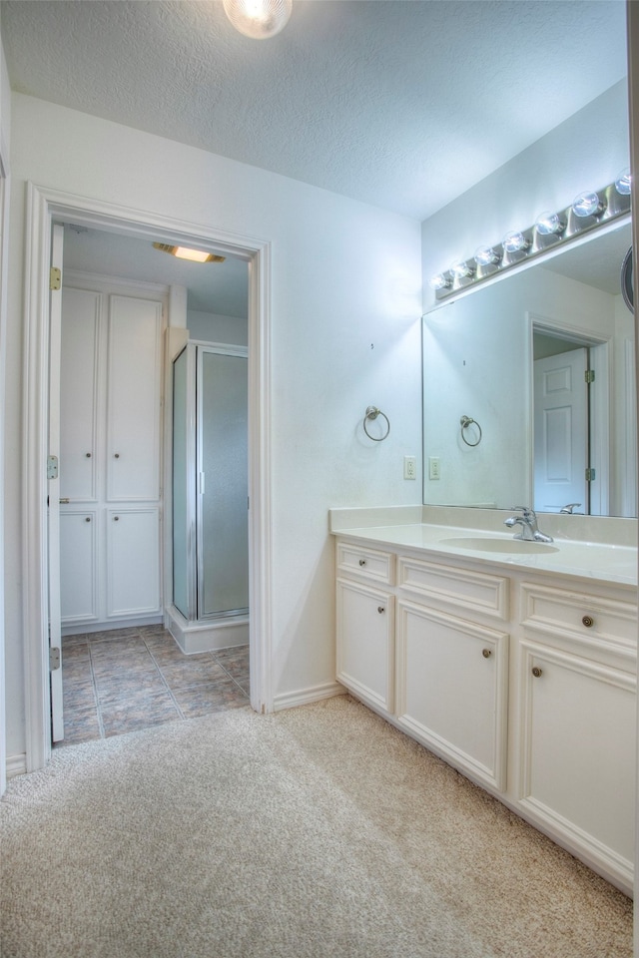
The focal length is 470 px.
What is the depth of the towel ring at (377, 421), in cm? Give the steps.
Edge pixels: (375, 406), (375, 443)
Actual size ≈ 18.3 cm
Size in pixels = 443 - 406 = 37 px
Distance = focal length × actual size / size in pixels = 470 × 18.3 / 37 = 232.5 cm
